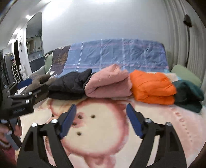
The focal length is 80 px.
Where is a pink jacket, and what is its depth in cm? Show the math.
Location: (109, 84)
Edge pixels: (88, 82), (130, 80)
Span in the image = √((130 − 88)² + (82 − 80)²) = 42 px
Actual span ≈ 22.1 cm
Distance from the camera = focal length × actual span ÷ span in the image = 80 × 22.1 ÷ 42 = 42.1 cm
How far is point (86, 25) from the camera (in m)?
1.111
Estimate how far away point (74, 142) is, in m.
0.220
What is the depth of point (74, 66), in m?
1.140
